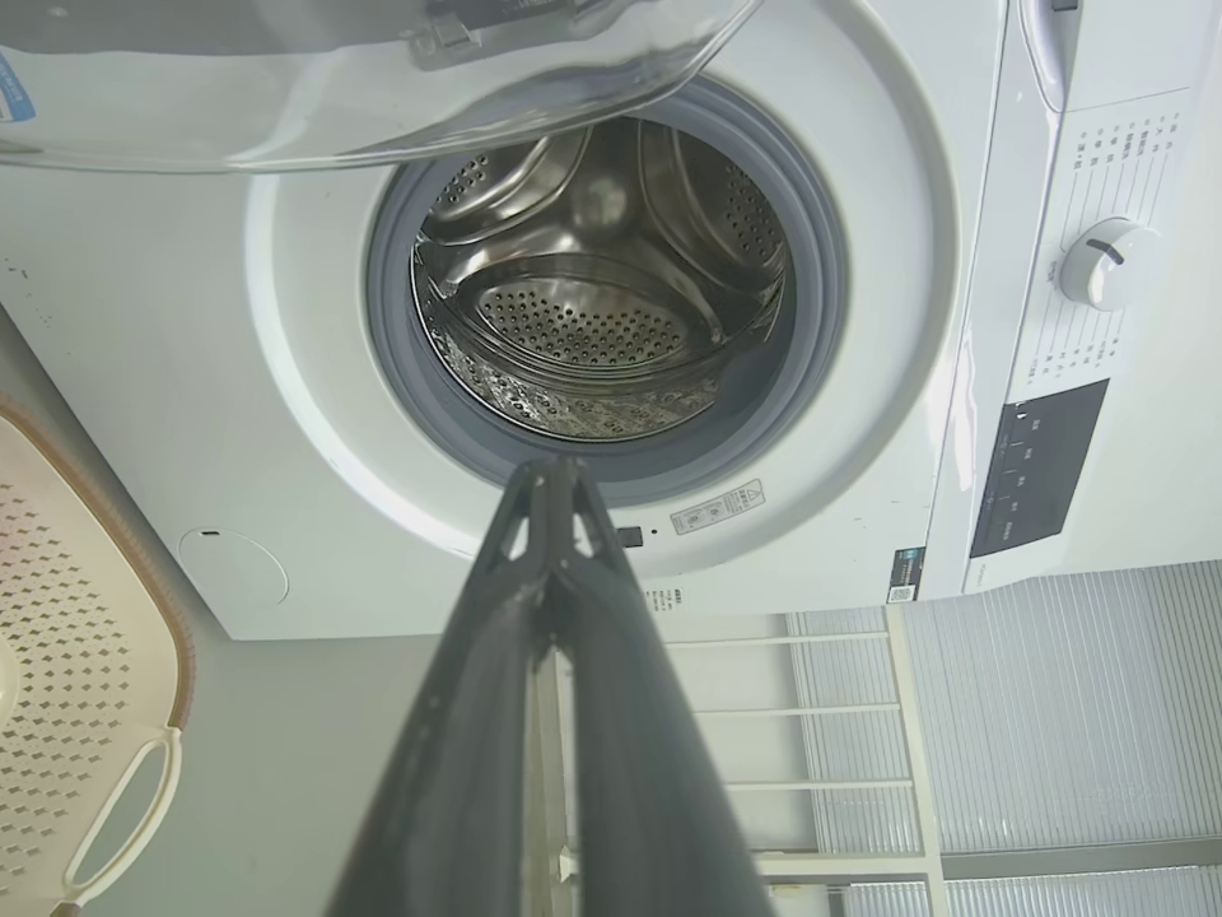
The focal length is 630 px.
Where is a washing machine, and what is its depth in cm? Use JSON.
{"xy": [624, 326], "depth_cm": 88.2}
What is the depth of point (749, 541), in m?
0.55
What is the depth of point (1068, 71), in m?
0.34
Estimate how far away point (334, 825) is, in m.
0.89
